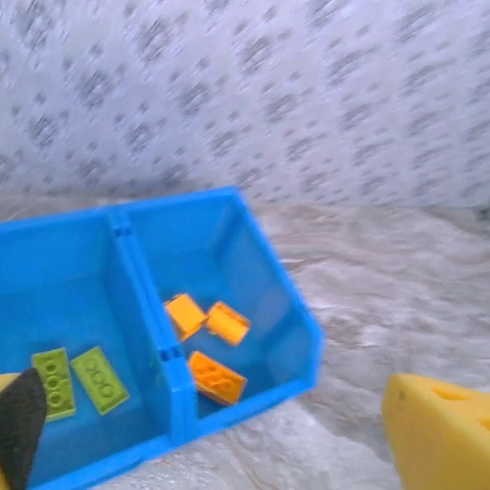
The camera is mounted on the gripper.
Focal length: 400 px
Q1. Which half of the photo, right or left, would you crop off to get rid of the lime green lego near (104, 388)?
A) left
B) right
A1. A

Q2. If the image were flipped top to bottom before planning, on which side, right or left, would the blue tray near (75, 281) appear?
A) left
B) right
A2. A

